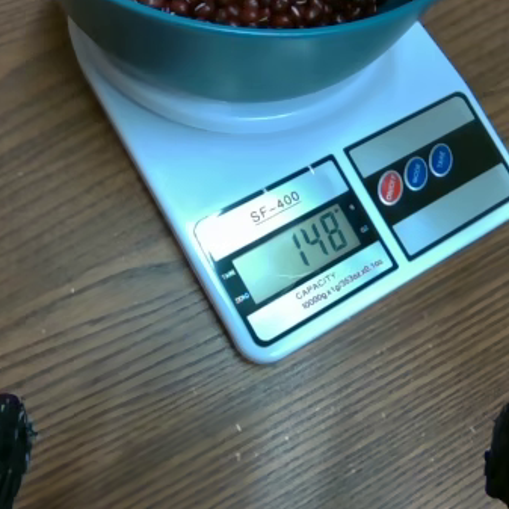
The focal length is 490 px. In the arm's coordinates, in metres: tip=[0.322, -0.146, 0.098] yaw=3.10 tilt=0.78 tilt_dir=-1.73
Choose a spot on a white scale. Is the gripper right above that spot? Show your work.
White scale: at (322, 189)
Going straight down, the gripper lands at: (237, 417)
Error right in the image ≈ 0.032 m
Error up in the image ≈ 0.091 m
Image right, in the arm's axes = (cos(yaw), sin(yaw)) = (cos(3.10), sin(3.10)) = (-0.999, 0.042)
Image up, in the arm's axes = (-sin(yaw), cos(yaw)) = (-0.042, -0.999)
Move = error right · image right + error up · image up = 0.032 · (-0.999, 0.042) + 0.091 · (-0.042, -0.999) = (-0.036, -0.090) m
Target = tip + move = (0.322, -0.146) + (-0.036, -0.090) = (0.286, -0.236) m
Distance to move = √((-0.036)² + (-0.090)²) = 0.097 m
Lined up (within 0.02 m)? 0.097 ≥ 0.02, so no
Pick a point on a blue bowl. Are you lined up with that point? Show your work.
Blue bowl: at (204, 59)
Going straight down, the gripper lands at: (237, 417)
Error right in the image ≈ -0.017 m
Error up in the image ≈ 0.099 m
Image right, in the arm's axes = (cos(yaw), sin(yaw)) = (cos(3.10), sin(3.10)) = (-0.999, 0.042)
Image up, in the arm's axes = (-sin(yaw), cos(yaw)) = (-0.042, -0.999)
Move = error right · image right + error up · image up = -0.017 · (-0.999, 0.042) + 0.099 · (-0.042, -0.999) = (0.013, -0.100) m
Target = tip + move = (0.322, -0.146) + (0.013, -0.100) = (0.335, -0.246) m
Distance to move = √(0.013² + (-0.100)²) = 0.101 m
Lined up (within 0.02 m)? 0.101 ≥ 0.02, so no
